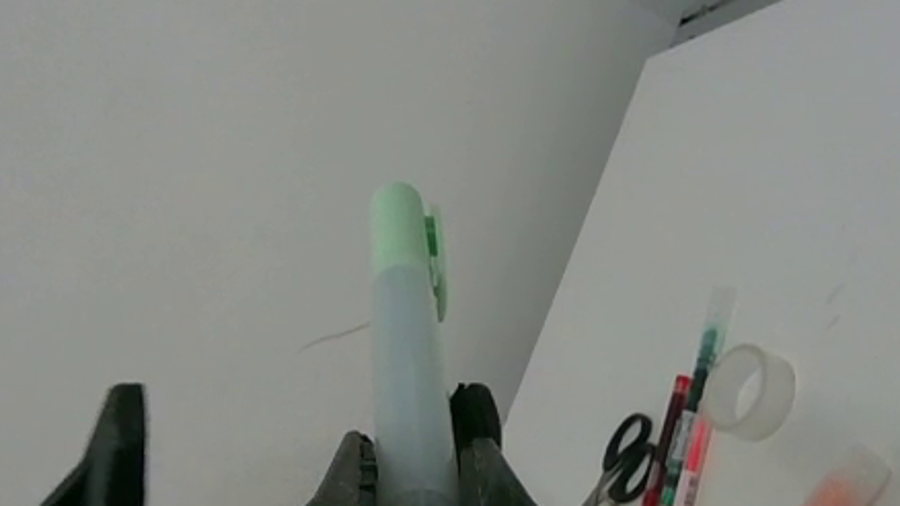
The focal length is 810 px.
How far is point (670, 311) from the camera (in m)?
0.56
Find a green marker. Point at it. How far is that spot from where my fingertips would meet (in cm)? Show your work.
Where the fingertips would meet: pixel (424, 455), depth ≈ 14.9 cm
Green marker: pixel (403, 385), depth ≈ 14.7 cm
Ahead = object depth - fingertip depth = 14.7 - 14.9 = -0.2 cm
Right of the fingertips ≈ -0.4 cm
Down from the fingertips ≈ -1.3 cm
Total distance = sqrt(ahead^2 + right^2 + down^2) = sqrt((-0.2)^2 + (-0.4)^2 + (-1.3)^2) = 1.4 cm
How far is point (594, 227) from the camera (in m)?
0.72
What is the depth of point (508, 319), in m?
0.84
